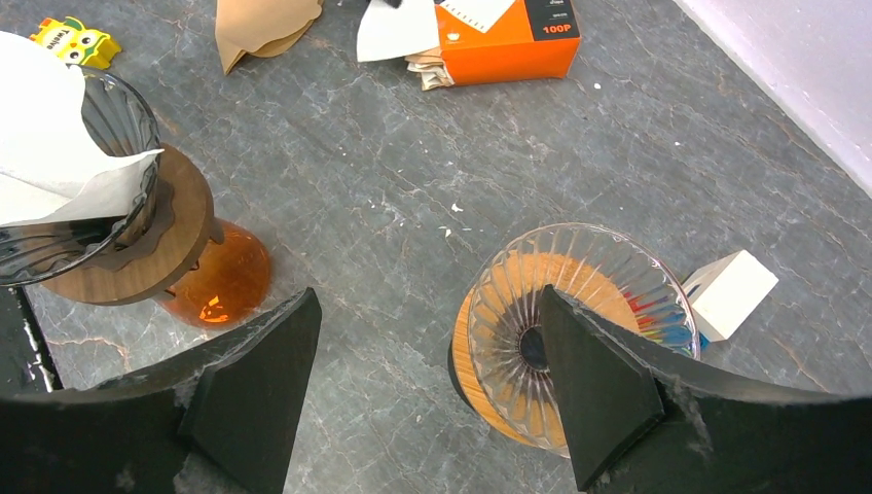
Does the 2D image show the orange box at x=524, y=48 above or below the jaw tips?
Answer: Above.
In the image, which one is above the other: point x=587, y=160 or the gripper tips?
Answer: Point x=587, y=160.
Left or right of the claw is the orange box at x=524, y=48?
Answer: Right.
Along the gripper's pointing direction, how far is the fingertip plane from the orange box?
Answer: About 0.322 metres.
